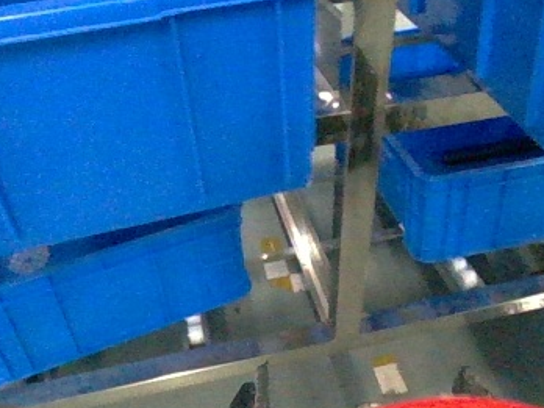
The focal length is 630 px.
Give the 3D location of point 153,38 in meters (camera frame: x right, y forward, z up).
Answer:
(-0.069, 0.385, 0.097)

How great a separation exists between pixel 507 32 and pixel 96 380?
2.250ft

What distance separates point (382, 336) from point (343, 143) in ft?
1.270

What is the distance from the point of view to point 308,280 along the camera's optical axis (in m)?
1.047

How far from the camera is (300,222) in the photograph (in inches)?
44.63

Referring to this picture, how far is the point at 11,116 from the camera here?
392mm

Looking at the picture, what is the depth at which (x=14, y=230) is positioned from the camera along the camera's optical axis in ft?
1.442

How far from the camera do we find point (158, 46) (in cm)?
38.9

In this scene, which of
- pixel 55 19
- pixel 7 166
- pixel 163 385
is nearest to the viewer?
pixel 55 19

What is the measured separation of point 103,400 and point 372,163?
512mm

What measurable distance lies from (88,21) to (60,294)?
552 millimetres

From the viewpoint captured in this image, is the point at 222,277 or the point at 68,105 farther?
the point at 222,277

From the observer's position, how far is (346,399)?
1120mm

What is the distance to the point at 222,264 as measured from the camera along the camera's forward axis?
0.923m

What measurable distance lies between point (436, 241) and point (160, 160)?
644 millimetres

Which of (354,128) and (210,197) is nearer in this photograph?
(210,197)

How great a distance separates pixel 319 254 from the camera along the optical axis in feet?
3.503

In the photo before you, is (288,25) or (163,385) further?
(163,385)

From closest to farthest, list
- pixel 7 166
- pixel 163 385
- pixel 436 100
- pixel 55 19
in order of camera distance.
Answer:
pixel 55 19, pixel 7 166, pixel 436 100, pixel 163 385

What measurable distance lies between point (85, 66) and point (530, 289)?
79.4cm

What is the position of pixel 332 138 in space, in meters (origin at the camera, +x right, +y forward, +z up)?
(0.060, 0.637, 0.065)

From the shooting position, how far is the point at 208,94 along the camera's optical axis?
16.58 inches

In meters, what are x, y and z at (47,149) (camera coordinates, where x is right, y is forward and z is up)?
(-0.143, 0.412, 0.034)
